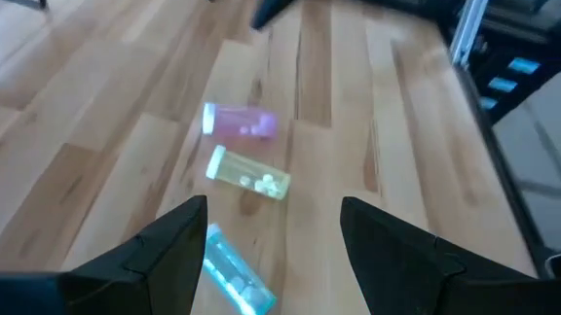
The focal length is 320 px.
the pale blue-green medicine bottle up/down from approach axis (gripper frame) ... down 87 millimetres
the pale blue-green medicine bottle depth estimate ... 200 millimetres
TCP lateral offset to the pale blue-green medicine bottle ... left 19 millimetres
